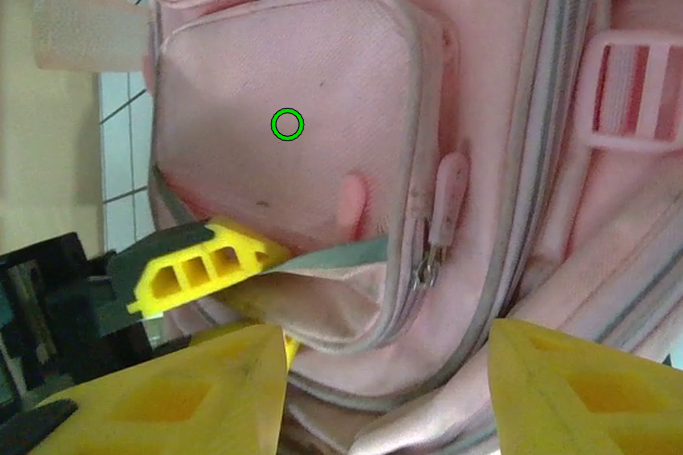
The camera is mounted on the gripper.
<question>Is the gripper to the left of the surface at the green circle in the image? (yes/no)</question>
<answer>no</answer>
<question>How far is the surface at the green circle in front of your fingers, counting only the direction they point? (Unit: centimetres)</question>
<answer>Moving straight along its axis, the tool tip reaches the level of the surface at the green circle after 13.2 centimeters.</answer>
